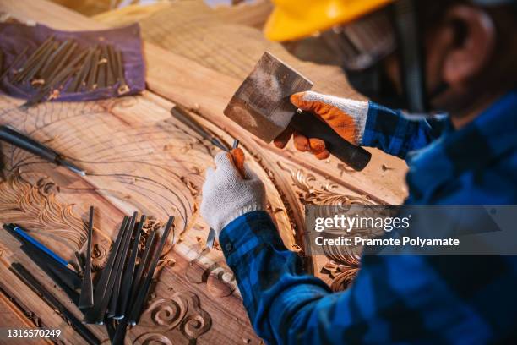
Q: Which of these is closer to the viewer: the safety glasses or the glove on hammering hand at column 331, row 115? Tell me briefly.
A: The closer one is the safety glasses.
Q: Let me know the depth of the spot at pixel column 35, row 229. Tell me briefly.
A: Close to 0.933 m.
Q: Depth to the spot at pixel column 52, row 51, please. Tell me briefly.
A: The depth is 1.317 m.
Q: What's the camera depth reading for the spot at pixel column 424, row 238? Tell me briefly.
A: Somewhere near 0.627 m.
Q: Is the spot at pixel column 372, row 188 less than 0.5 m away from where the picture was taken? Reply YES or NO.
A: NO
